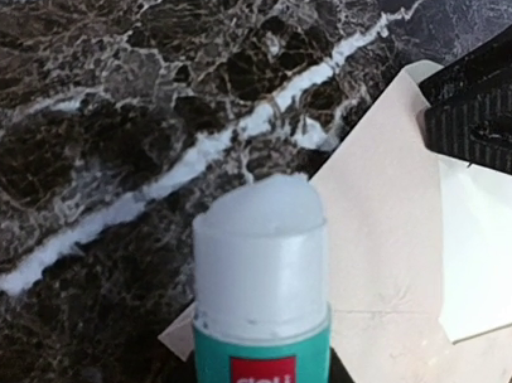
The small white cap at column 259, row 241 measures 0.020 meters across.
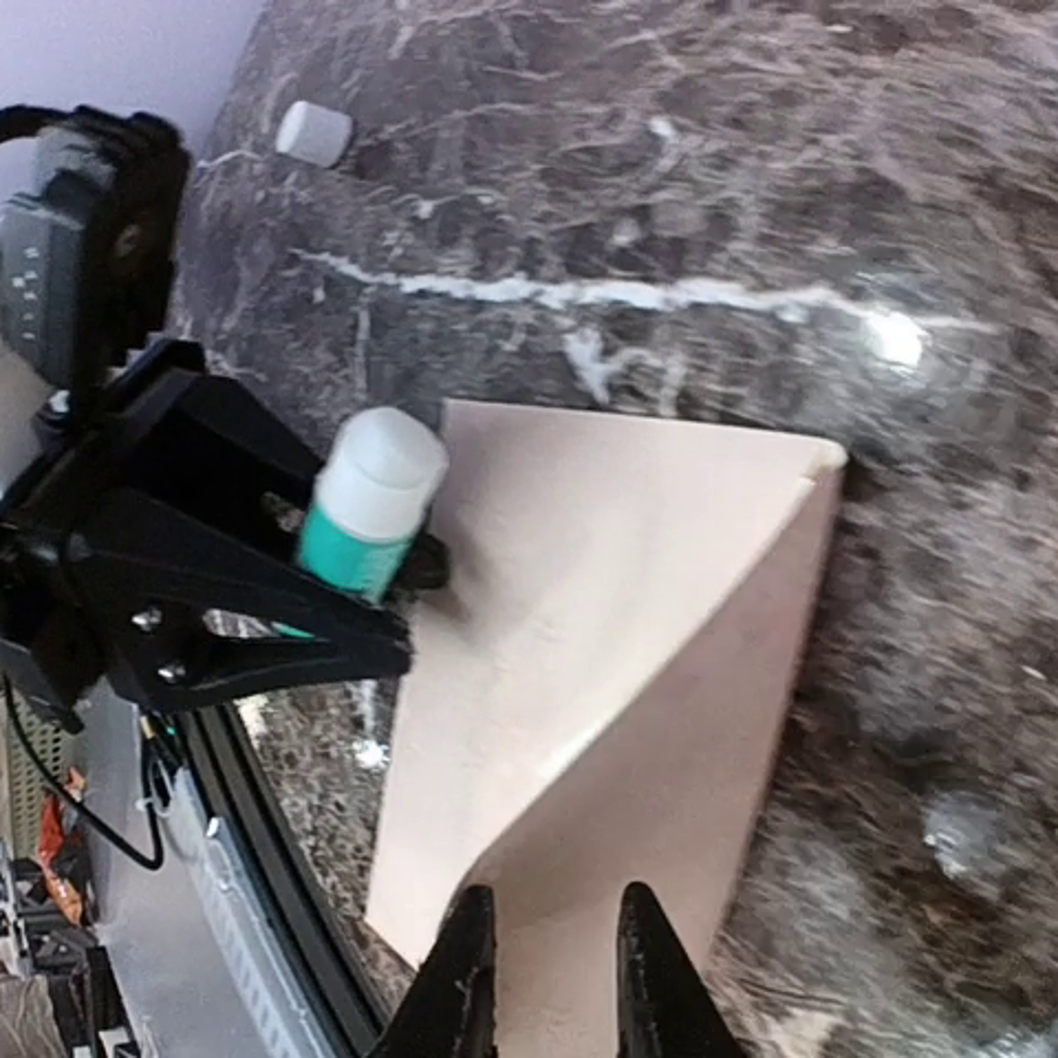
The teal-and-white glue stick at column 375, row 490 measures 0.022 meters across.
